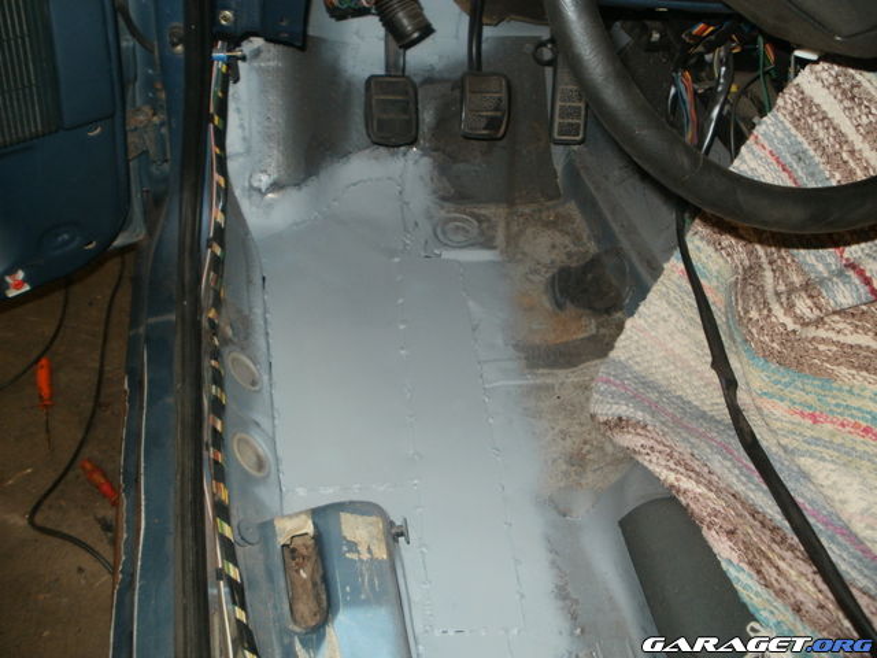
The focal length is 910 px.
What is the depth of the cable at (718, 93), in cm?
87.0
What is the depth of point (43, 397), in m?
1.334
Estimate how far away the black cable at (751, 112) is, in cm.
90.0
